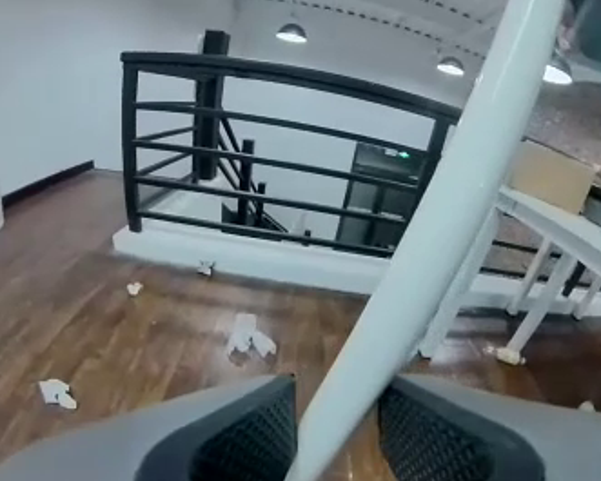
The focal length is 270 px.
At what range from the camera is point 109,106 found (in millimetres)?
2454

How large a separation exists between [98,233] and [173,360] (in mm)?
1097

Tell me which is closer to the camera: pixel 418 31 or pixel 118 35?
pixel 118 35

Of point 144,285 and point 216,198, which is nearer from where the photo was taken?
point 144,285

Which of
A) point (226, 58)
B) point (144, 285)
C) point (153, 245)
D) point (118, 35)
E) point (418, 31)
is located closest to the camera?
point (226, 58)

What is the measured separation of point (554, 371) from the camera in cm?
94.6

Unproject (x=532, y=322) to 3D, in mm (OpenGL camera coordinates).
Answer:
(1041, -374, -954)

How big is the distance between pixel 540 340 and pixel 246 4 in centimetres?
707.0

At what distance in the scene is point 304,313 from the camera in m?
1.198

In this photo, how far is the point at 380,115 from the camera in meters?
5.698

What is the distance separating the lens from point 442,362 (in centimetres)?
101.0

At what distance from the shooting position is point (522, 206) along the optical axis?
23.89 inches

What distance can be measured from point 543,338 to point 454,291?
37.63 inches

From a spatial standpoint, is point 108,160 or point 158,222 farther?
point 108,160

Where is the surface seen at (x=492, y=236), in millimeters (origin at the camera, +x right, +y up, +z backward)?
(627, 13, -768)

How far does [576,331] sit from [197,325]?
2237 mm

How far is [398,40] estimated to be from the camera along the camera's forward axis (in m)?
4.930

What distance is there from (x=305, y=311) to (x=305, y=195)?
5.535m

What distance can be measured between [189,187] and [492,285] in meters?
1.759

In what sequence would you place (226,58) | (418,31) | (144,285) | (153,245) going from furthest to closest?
1. (418,31)
2. (153,245)
3. (144,285)
4. (226,58)

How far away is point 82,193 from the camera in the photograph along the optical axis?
1.967 meters

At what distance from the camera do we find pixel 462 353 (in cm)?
106.0

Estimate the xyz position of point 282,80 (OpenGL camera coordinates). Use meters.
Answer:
(-0.085, 0.658, -1.041)
